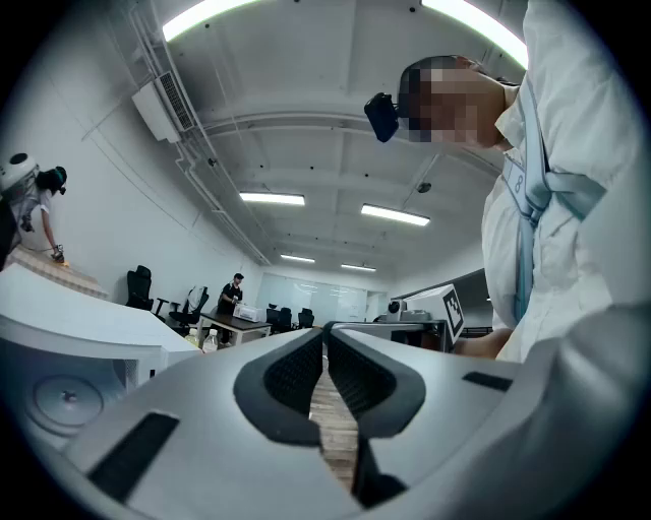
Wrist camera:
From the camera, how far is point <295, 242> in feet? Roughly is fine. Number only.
18

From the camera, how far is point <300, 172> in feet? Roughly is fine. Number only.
9

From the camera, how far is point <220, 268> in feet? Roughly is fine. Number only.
12

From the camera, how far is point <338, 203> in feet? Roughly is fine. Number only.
11

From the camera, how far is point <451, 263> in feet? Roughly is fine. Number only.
10

